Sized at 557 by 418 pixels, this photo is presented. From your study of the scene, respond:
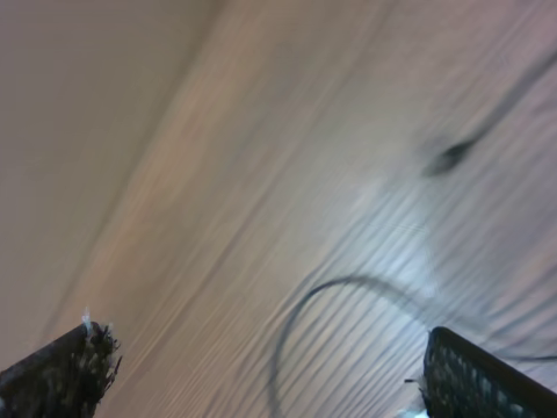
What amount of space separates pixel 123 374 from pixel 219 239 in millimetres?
231

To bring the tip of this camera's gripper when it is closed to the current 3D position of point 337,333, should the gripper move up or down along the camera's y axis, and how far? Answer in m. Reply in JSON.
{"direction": "down", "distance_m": 0.076}

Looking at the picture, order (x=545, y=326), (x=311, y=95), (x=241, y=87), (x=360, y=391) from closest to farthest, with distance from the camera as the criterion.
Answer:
(x=545, y=326), (x=360, y=391), (x=311, y=95), (x=241, y=87)

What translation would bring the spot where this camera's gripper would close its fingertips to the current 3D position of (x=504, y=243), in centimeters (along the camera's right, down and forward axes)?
(16.5, -1.0, 17.9)

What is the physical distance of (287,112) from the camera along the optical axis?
36.3 centimetres

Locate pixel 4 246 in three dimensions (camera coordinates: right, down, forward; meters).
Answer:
(-0.303, 0.042, 0.408)

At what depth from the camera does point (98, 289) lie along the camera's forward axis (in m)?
0.496

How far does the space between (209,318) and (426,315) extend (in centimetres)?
22.1

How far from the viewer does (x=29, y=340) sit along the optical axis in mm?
535

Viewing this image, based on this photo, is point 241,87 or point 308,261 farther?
point 241,87

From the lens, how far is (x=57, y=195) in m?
0.416

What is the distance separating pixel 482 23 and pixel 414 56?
0.051m

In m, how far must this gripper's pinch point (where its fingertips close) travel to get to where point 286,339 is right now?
0.279

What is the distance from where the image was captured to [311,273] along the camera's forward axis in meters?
0.347

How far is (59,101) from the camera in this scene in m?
0.352

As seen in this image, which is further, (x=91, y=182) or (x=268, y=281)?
(x=91, y=182)

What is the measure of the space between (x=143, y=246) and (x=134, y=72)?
201 mm

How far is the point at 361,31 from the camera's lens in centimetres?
32.8

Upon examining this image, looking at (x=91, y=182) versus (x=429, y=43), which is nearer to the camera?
(x=429, y=43)

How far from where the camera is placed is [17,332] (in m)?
0.508

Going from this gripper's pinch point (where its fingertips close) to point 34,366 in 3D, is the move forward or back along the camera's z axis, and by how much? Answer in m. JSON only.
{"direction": "back", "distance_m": 0.026}

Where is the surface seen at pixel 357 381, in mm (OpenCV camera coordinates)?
(68, 148, 324)

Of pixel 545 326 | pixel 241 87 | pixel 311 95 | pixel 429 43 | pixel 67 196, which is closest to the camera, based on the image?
pixel 545 326

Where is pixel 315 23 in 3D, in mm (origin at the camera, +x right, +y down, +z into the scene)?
(34, -173, 350)

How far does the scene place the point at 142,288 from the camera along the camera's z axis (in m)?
0.455

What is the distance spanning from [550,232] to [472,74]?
12.7cm

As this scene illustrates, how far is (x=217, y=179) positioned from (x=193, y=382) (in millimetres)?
225
